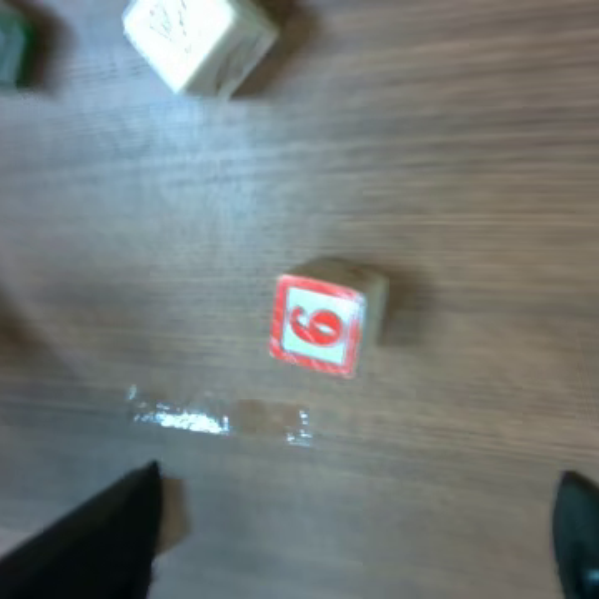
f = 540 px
Is the small wooden cube @ <202, 40> sitting left or right of the fingertips?
Left.
Along the gripper's pointing direction, would the small wooden cube @ <202, 40> lie beyond a 0.25 meters advance? Return a boolean.
False
